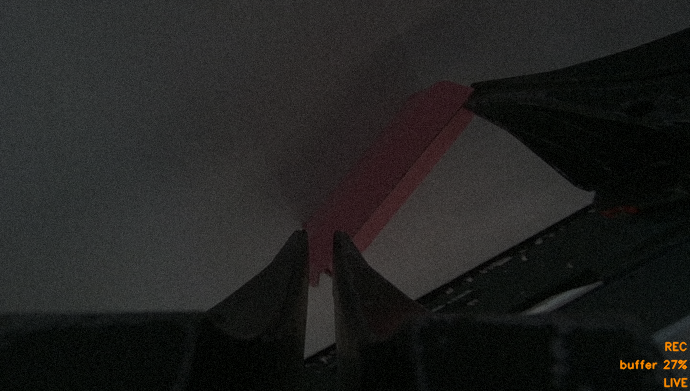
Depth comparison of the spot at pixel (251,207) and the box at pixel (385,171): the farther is the spot at pixel (251,207).
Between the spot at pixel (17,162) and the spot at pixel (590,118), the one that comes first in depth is the spot at pixel (590,118).
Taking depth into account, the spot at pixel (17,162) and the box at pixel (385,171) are 266mm apart.
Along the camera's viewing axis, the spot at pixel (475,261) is 332mm out.
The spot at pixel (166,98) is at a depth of 291mm.
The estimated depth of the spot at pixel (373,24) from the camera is 301mm.
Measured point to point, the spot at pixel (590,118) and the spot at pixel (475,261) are 166mm apart.
